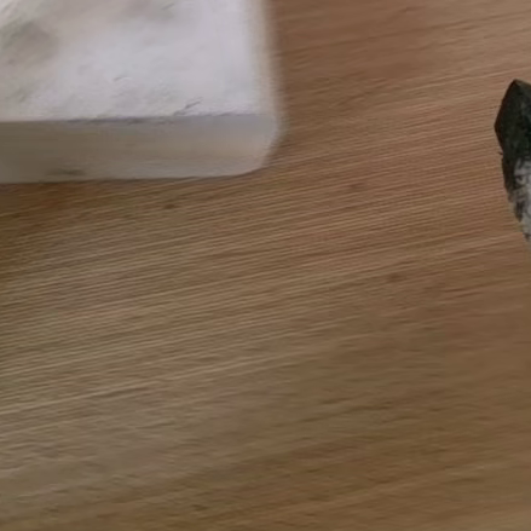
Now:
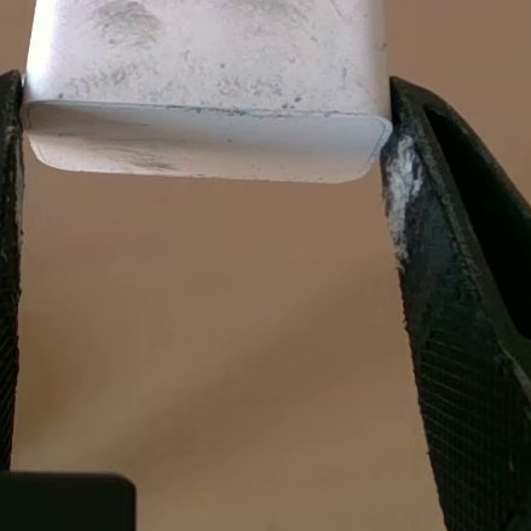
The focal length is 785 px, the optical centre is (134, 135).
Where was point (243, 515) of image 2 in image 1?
out of view
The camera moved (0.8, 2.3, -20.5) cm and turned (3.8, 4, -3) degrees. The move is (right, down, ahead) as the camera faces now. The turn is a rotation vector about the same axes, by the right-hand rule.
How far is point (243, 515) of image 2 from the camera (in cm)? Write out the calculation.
Same point in image 1: out of view, so can't triangulate
Depth ≈ 30.2 cm
